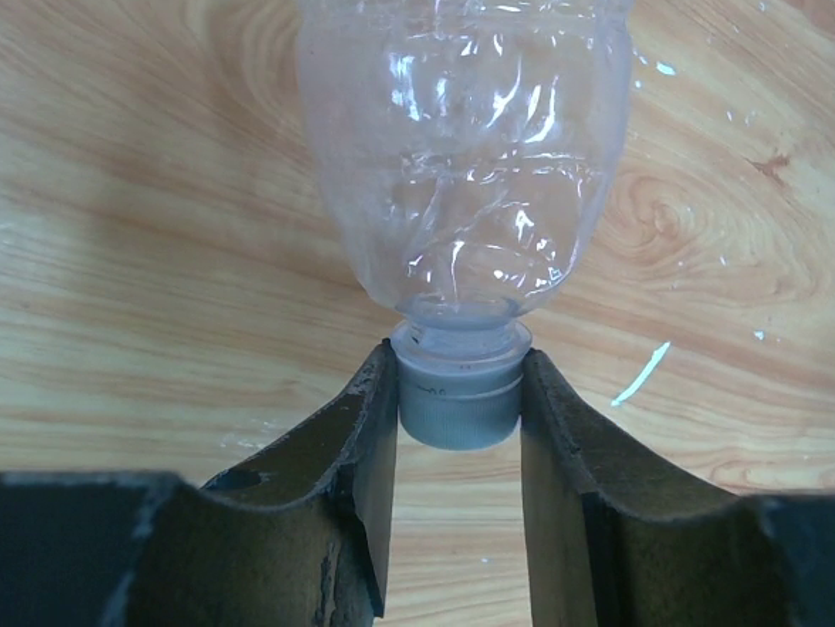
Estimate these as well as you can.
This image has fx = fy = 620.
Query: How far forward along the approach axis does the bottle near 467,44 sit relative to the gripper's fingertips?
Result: 25 mm.
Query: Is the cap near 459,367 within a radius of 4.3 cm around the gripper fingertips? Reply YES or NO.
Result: YES.
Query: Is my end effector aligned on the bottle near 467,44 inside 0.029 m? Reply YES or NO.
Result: NO.
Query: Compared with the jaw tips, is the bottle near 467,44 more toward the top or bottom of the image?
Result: Top.
